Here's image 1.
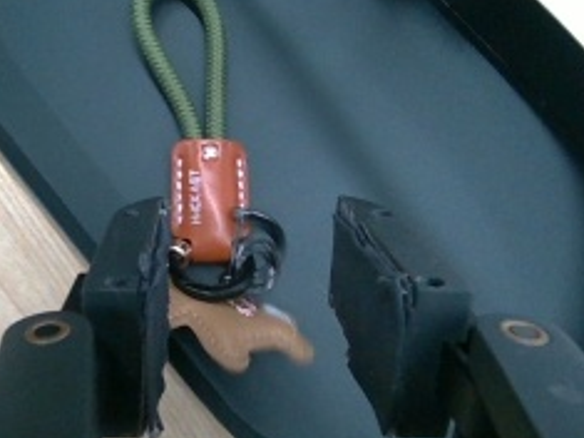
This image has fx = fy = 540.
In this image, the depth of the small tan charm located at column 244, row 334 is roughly 17.2 centimetres.
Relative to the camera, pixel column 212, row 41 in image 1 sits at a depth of 18.8 centimetres.
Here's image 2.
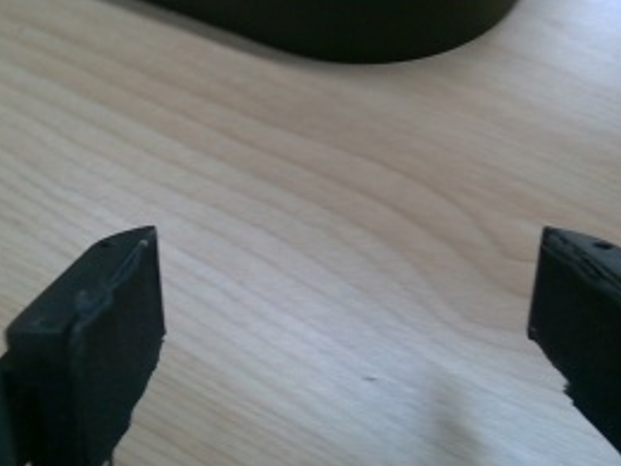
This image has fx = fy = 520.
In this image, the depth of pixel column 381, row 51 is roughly 19.3 centimetres.
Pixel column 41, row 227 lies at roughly 16.7 centimetres from the camera.
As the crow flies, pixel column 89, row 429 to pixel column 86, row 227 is 11.2 centimetres.
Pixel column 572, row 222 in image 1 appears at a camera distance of 19.8 centimetres.
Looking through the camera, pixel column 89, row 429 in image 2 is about 6.7 centimetres away.
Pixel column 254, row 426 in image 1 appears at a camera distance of 17.7 centimetres.
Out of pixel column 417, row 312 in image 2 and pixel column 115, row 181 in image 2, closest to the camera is pixel column 417, row 312 in image 2.
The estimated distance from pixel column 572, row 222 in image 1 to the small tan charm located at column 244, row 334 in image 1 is 11.7 centimetres.
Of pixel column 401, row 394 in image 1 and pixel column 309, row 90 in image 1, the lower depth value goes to pixel column 401, row 394 in image 1.
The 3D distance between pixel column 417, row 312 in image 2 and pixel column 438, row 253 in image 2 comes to 2.1 centimetres.
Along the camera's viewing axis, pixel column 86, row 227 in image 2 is 16.6 centimetres out.
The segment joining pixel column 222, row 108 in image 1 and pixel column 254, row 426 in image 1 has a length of 10.7 centimetres.
